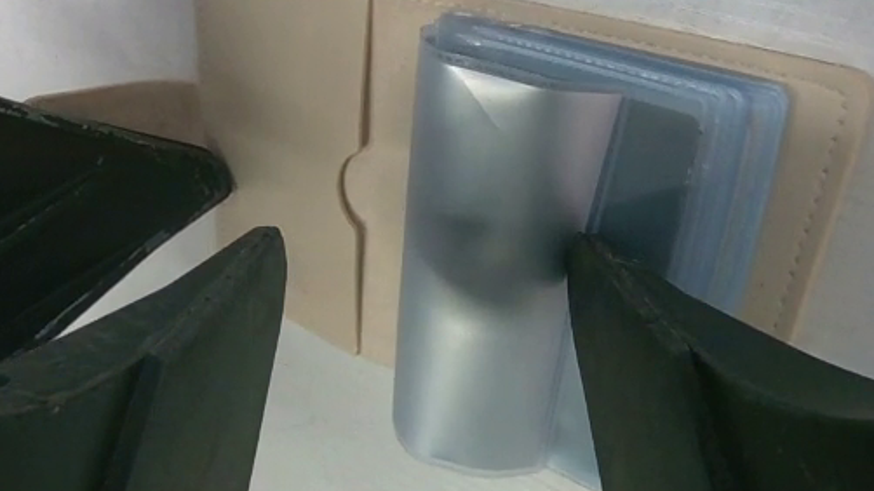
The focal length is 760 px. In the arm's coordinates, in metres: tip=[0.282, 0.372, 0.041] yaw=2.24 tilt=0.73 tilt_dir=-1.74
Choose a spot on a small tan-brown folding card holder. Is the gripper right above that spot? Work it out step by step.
Small tan-brown folding card holder: at (309, 28)
Going straight down, the gripper lands at: (437, 236)
Offset right in the image ≈ -0.054 m
Offset up in the image ≈ 0.032 m
Image right, in the arm's axes = (cos(yaw), sin(yaw)) = (cos(2.24), sin(2.24)) = (-0.620, 0.784)
Image up, in the arm's axes = (-sin(yaw), cos(yaw)) = (-0.784, -0.620)
Move = offset right × image right + offset up × image up = -0.054 × (-0.620, 0.784) + 0.032 × (-0.784, -0.620) = (0.008, -0.062) m
New position = tip + move = (0.282, 0.372) + (0.008, -0.062) = (0.290, 0.310) m
Distance to move = √(0.008² + (-0.062)²) = 0.063 m
Lined up (within 0.02 m)? 0.063 ≥ 0.02, so no
